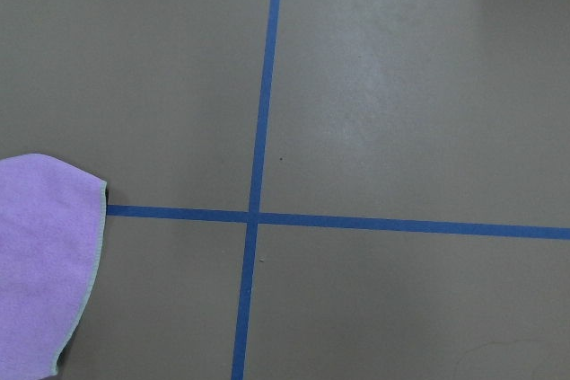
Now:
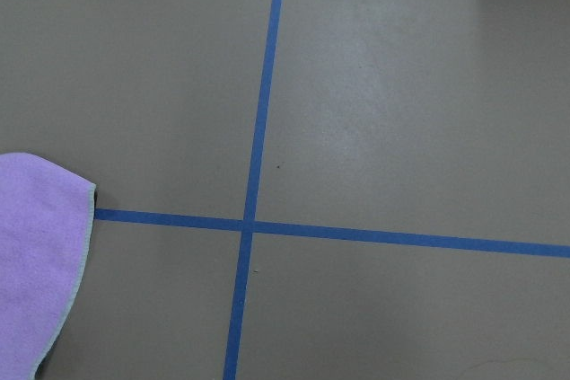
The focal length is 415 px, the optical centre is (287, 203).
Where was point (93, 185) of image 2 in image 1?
[104, 182]
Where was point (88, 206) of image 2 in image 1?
[100, 202]
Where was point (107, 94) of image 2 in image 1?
[114, 94]
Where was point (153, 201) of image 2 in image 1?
[162, 196]
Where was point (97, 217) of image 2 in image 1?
[109, 213]
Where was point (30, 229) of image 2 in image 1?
[46, 226]
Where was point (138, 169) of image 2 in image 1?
[146, 165]
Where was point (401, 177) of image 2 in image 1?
[402, 165]
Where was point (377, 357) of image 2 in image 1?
[380, 341]
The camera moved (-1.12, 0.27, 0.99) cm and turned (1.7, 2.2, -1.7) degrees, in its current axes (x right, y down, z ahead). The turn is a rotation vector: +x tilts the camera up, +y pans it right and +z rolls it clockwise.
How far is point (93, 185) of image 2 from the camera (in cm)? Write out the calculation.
Same point in image 1: (104, 182)
Lens distortion: small
Without the rotation = (104, 182) rotated by (-1.7, -2.2, 1.7) degrees = (85, 188)
Parallax in x = 85 - 93 = -8 px, too small to triangulate
Depth ≈ 35.7 cm
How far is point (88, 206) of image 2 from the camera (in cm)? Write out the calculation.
Same point in image 1: (100, 202)
Lens distortion: small
Without the rotation = (100, 202) rotated by (-1.7, -2.2, 1.7) degrees = (80, 209)
Parallax in x = 80 - 88 = -8 px, too small to triangulate
Depth ≈ 35.4 cm
